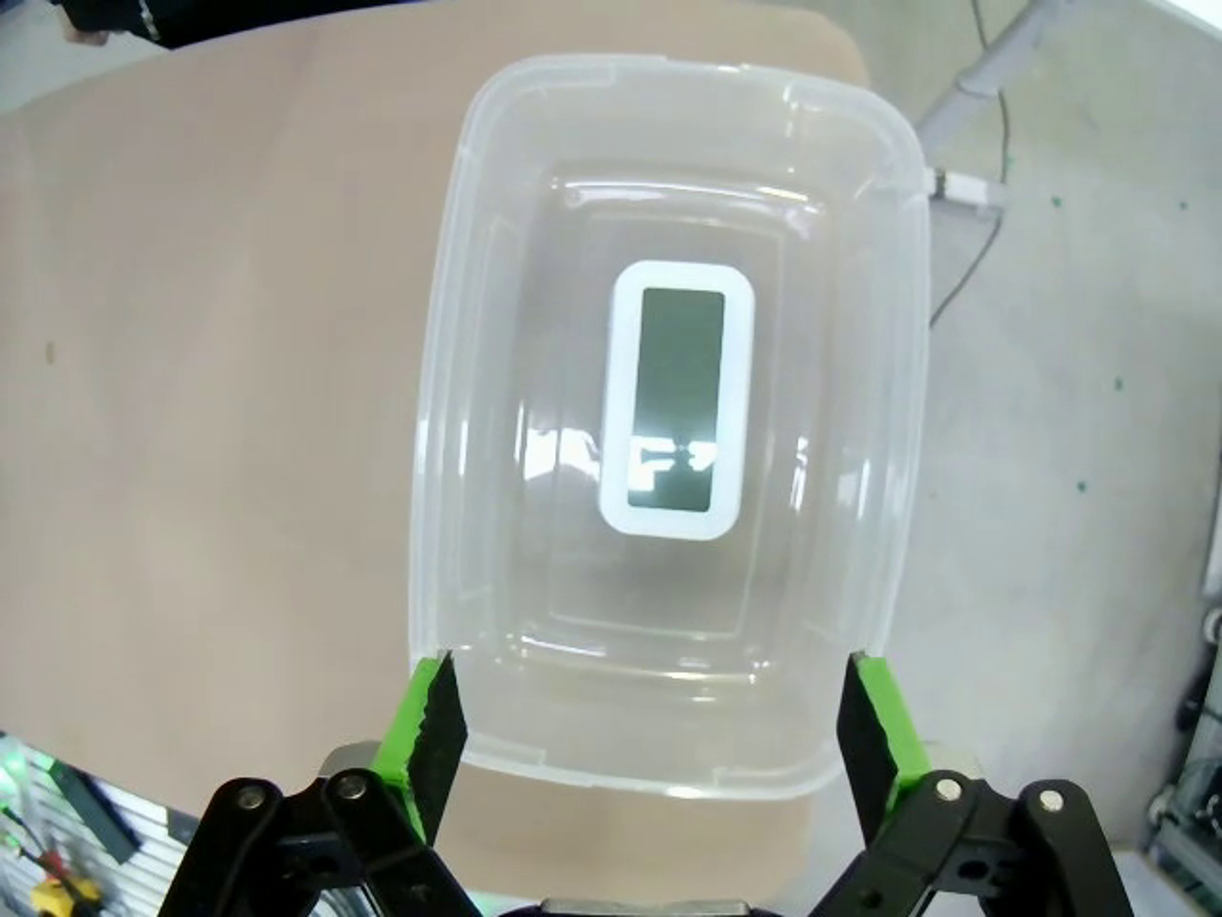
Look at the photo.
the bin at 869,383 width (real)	21.6 cm.
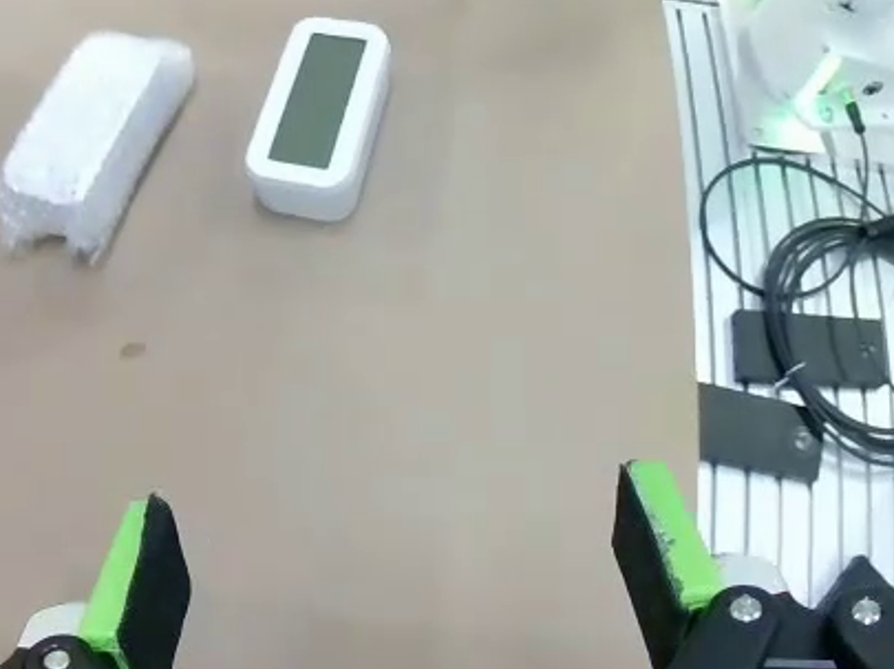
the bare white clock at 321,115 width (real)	7.4 cm.
